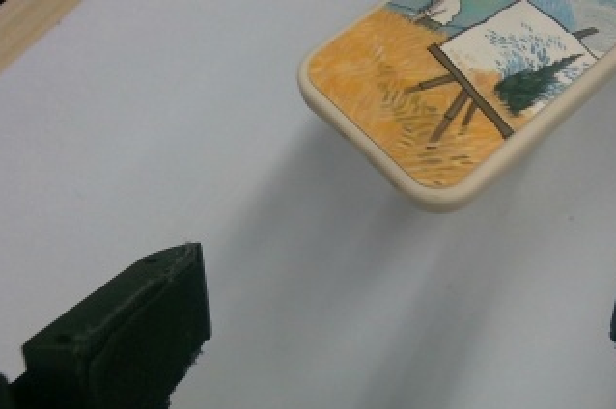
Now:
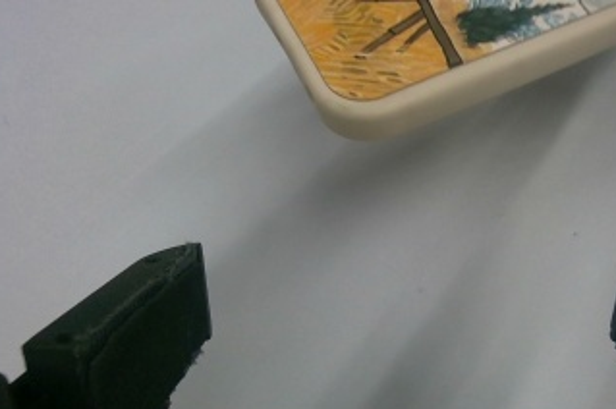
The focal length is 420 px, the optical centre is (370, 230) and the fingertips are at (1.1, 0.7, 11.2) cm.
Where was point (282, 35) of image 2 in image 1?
[353, 138]
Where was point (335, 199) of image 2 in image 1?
[358, 217]
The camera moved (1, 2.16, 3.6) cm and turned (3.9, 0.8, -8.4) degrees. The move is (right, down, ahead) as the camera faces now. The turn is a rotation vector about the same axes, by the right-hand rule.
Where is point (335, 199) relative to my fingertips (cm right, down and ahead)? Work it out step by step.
Match in image 1: (358, 217)
Lens distortion: small
Without the rotation = (358, 217) rotated by (-3.9, -0.8, 8.4) degrees = (352, 243)
Disparity in y = 243 − 199 = 44 px
Pixels from centre = 243 − 230 = 13 px
Depth = (focal length × move down − pixels from centre × move ahead) ÷ disparity = (420 × 2.16 − 13 × 3.6) ÷ 44 = (907.2 − 46.8) ÷ 44 = 860.4 ÷ 44 = 19.6 cm
Right of the camera = (x − centre x) × depth ÷ focal length = (335 − 370) × 19.6 ÷ 420 = -1.6 cm
Down from the camera = (y − centre y) × depth ÷ focal length = (199 − 230) × 19.6 ÷ 420 = -1.4 cm
From the fingertips = (right, down, depth) − fingertips = (-1.6, -1.4, 19.6) − (1.1, 0.7, 11.2) = (-2.7, -2.1, 8.4) cm
Between the fingers? no
